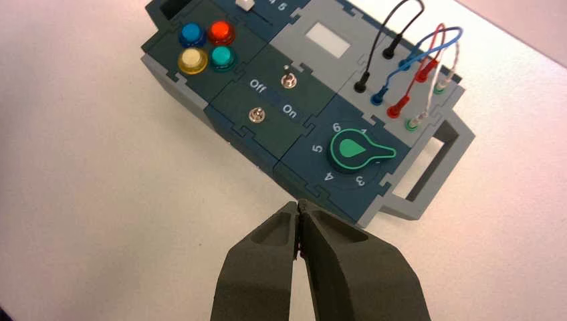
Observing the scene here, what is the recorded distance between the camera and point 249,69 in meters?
0.321

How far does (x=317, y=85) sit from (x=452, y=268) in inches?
11.24

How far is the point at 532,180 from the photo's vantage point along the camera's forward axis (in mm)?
384

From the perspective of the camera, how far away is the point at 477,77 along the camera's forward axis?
1.380 feet

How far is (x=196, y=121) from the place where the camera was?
0.399 meters

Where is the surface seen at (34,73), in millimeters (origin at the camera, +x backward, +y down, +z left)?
(-415, -130, 361)

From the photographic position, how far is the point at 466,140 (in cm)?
30.5

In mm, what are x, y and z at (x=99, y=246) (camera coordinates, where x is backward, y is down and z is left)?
(-357, 107, 228)

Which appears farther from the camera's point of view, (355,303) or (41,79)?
(41,79)

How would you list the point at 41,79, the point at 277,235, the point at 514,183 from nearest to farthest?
the point at 277,235
the point at 514,183
the point at 41,79

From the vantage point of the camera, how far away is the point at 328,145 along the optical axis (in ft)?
0.982

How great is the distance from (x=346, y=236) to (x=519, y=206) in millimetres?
412

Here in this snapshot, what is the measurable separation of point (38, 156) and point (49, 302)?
7.48 inches

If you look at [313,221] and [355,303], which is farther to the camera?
[313,221]

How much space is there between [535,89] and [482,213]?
0.697 ft

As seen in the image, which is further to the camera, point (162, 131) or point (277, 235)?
point (162, 131)

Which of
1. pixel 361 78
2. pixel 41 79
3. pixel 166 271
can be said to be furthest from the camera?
pixel 41 79

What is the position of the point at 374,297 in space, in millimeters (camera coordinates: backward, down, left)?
(-70, 33, -24)

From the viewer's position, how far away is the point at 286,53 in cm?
32.7

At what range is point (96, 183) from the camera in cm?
37.6

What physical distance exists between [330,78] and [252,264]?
0.920 ft

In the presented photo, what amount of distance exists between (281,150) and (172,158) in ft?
0.562

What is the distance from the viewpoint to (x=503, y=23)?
0.434 meters
